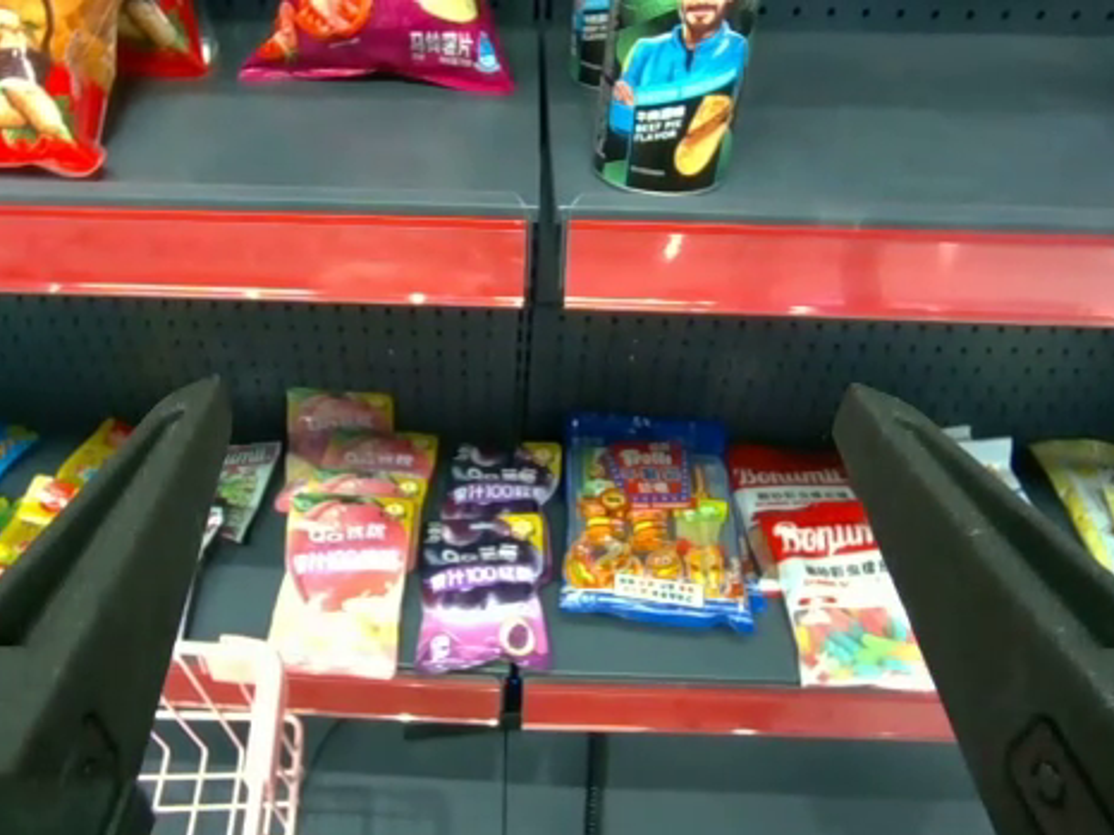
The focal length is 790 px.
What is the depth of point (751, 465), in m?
0.792
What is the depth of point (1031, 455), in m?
0.831
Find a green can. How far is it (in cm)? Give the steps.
Position in the image: (680, 39)
Edges: (600, 83), (738, 101)
Size in the image = √((738 − 600)² + (101 − 83)²) = 139 px
Actual size ≈ 6.2 cm
Distance = focal length × actual size ÷ size in the image = 790 × 6.2 ÷ 139 = 35.2 cm
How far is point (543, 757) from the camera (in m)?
0.971
